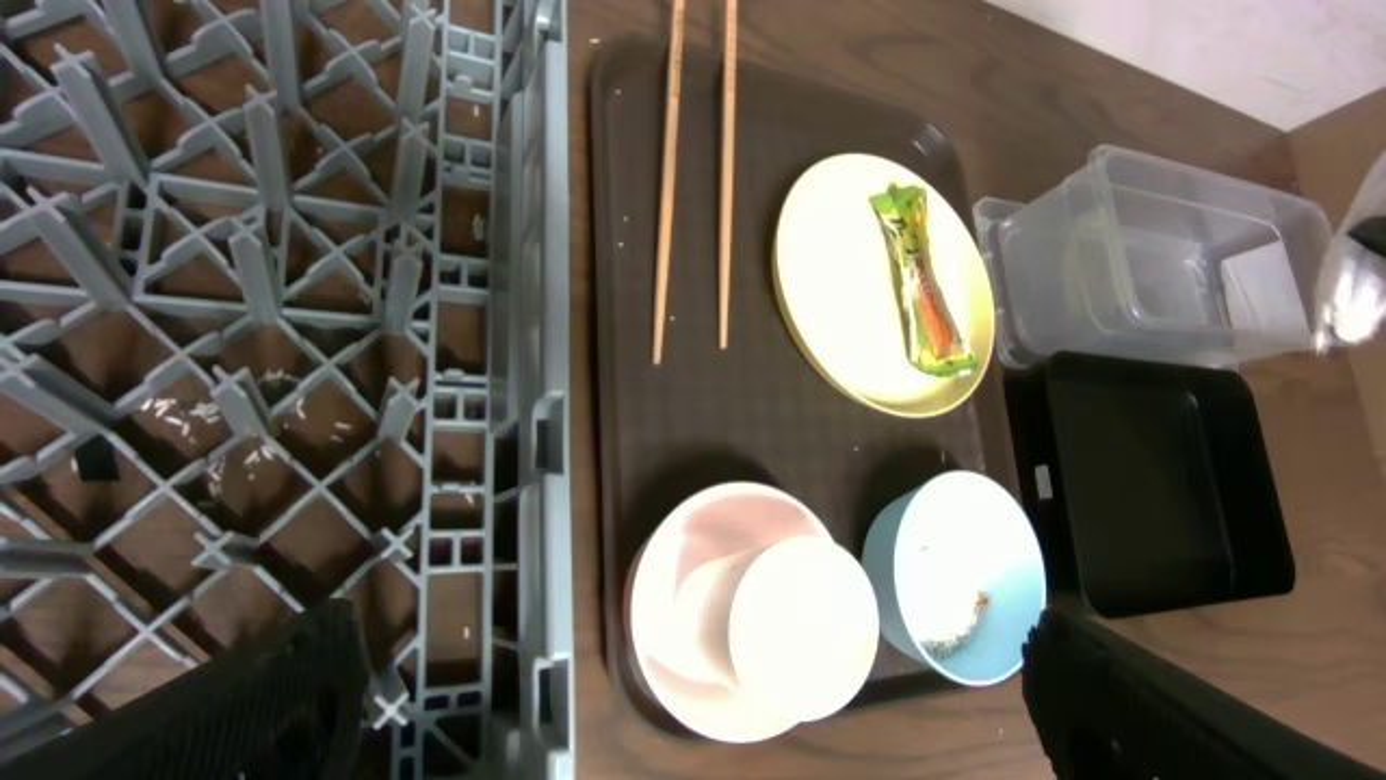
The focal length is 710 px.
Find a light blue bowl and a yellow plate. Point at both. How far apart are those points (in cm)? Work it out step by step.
Light blue bowl: pixel (960, 512), depth ≈ 44.0 cm
Yellow plate: pixel (834, 293), depth ≈ 46.7 cm
Offset in the image plane ≈ 15.9 cm
Depth offset = 46.7 - 44.0 = 2.7 cm
Total distance = sqrt(offset in the image plane^2 + depth offset^2) = sqrt(15.9^2 + 2.7^2) = 16.1 cm
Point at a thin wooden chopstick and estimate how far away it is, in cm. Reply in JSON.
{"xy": [661, 289], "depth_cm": 40.6}
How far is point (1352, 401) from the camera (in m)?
0.775
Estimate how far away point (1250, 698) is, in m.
0.573
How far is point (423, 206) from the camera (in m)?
0.348
